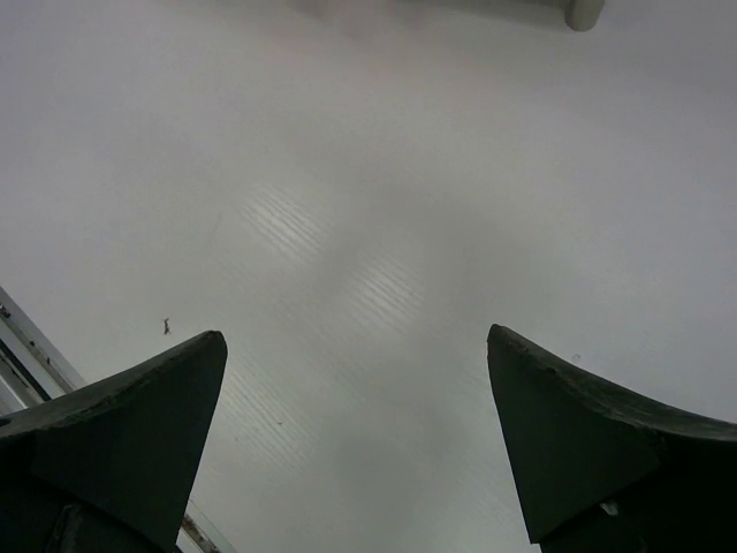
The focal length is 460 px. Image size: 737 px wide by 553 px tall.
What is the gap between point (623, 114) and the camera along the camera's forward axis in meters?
0.33

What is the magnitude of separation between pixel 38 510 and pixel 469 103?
35.7 cm

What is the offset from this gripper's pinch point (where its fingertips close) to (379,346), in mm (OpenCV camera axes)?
(11, 26, 165)

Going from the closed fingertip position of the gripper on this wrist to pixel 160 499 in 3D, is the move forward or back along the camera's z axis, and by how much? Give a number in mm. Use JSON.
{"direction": "back", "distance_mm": 46}

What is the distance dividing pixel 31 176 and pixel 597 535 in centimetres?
48.2

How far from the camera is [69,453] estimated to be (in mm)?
72

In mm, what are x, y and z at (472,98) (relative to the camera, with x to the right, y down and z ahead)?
(79, -141, 353)

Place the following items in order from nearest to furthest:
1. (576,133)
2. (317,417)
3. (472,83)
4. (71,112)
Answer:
(317,417)
(576,133)
(472,83)
(71,112)

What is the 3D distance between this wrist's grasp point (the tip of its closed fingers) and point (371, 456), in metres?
0.18

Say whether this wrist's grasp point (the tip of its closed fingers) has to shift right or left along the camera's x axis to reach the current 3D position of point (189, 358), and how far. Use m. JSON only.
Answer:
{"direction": "left", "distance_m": 0.043}

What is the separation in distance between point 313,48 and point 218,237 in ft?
0.60

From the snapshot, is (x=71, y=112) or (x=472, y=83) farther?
(x=71, y=112)

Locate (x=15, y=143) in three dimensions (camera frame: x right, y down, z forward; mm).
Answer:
(-322, -124, 408)

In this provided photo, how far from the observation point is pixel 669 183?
314mm

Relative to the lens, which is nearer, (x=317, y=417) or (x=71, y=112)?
(x=317, y=417)

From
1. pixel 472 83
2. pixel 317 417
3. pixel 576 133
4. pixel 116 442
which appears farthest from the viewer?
pixel 472 83

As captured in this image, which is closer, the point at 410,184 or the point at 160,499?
the point at 160,499

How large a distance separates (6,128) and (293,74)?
0.896 ft

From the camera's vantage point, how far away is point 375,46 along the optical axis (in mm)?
379

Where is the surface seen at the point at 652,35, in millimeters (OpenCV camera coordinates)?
(216, -188, 345)

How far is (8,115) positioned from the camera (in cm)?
41.7

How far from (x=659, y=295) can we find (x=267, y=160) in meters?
0.30

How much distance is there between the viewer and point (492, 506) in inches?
10.98

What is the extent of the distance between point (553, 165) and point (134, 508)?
32.6 centimetres

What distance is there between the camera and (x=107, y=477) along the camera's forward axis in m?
0.08

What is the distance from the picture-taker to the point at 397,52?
1.227ft

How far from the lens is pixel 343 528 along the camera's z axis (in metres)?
0.29
